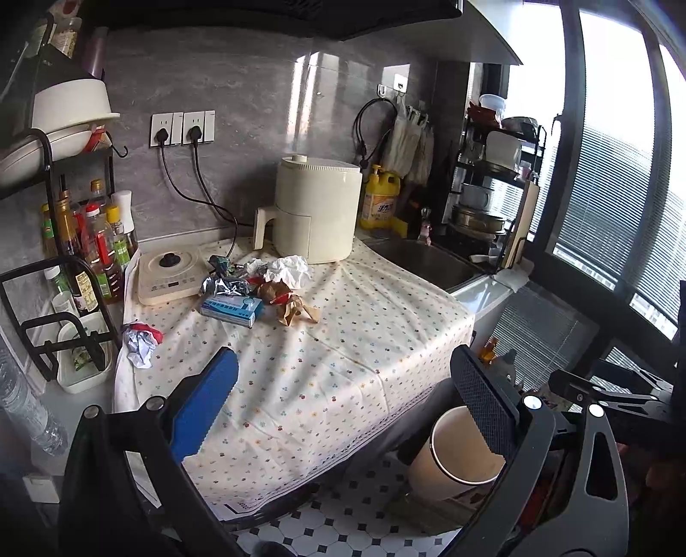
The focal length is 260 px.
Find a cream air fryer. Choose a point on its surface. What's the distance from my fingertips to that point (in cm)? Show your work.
Where the fingertips would meet: at (342, 343), depth ≈ 13.1 cm
Cream air fryer: at (315, 208), depth ≈ 60.1 cm
Ahead = object depth − fingertip depth = 60.1 − 13.1 = 47.0 cm
Right of the fingertips ≈ -6.3 cm
Down from the fingertips ≈ -19.0 cm
Distance = √(ahead² + right² + down²) = √(47.0² + (-6.3)² + (-19.0)²) = 51.1 cm
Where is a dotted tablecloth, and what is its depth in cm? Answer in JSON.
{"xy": [343, 343], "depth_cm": 44.8}
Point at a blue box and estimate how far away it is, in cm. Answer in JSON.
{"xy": [232, 306], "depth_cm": 45.4}
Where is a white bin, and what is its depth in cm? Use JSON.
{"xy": [459, 450], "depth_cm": 62.8}
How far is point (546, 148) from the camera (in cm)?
68.7
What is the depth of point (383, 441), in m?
0.782
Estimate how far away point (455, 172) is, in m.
0.939
